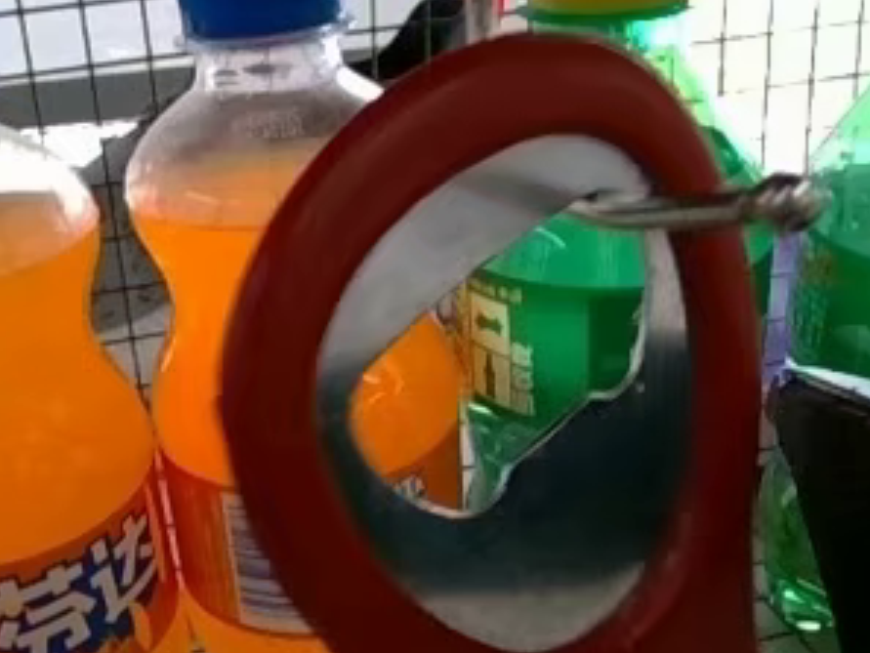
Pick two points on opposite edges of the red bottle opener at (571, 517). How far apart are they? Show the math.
Physical size ~ 3.4 cm
Edges: (264, 548), (750, 500)
Size in the image = sqrt((750 - 264)**2 + (548 - 500)**2) = 488 px
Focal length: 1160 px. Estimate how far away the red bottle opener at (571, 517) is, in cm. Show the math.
Depth = focal length * physical size / size in the image = 1160 * 3.4 / 488 = 8.1 cm
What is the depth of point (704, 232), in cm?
7.7
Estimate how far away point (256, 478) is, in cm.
7.6
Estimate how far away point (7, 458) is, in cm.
21.5
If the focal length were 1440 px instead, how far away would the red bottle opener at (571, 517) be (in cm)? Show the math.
Depth = focal length * physical size / size in the image = 1440 * 3.4 / 488 = 10.0 cm
